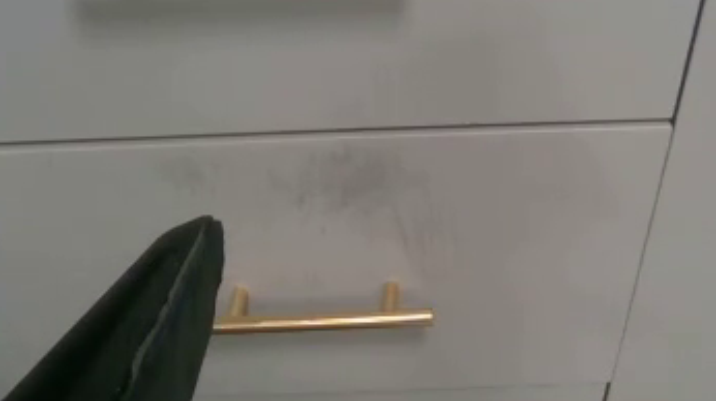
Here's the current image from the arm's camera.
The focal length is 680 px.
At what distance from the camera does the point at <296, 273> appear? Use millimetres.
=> 388 mm
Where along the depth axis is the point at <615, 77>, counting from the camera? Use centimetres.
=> 29.7 cm
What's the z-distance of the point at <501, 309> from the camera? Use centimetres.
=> 40.4 cm
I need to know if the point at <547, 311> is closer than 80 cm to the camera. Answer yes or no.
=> Yes
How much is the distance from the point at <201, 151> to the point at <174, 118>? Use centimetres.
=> 2.0 cm
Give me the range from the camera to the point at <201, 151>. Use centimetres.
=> 33.4 cm
